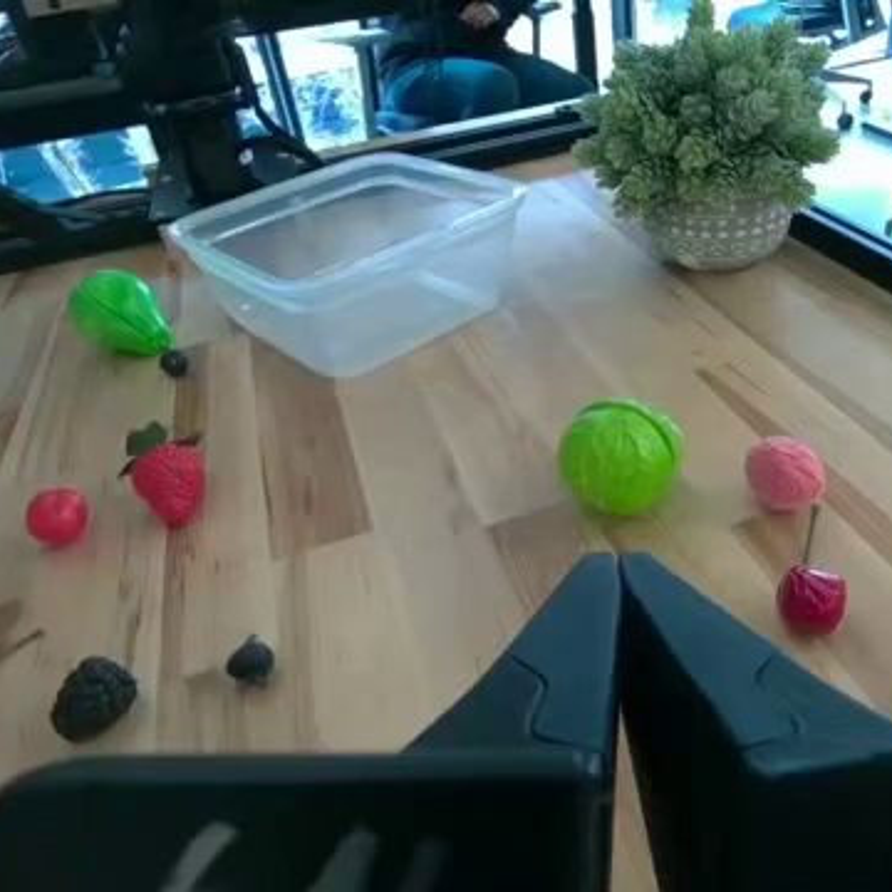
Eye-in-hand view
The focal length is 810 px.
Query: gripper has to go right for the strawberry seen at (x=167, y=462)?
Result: no
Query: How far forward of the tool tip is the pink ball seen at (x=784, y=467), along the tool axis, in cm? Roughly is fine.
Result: 20 centimetres.
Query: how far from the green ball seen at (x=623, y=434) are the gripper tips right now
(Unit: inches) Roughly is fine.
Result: Something like 8 inches.
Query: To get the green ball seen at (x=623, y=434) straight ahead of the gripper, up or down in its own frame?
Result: The gripper should go down.
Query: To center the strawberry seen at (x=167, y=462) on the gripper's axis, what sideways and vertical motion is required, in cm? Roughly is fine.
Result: It's 18 centimetres left and 7 centimetres down in the gripper's frame.
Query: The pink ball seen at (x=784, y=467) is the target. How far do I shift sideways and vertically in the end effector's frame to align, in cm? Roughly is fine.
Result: In gripper coordinates, pointing the fingers straight at the pink ball seen at (x=784, y=467) calls for a shift of 8 centimetres right and 6 centimetres down.
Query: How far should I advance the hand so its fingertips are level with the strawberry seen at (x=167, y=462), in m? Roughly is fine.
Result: About 0.23 metres along the axis.
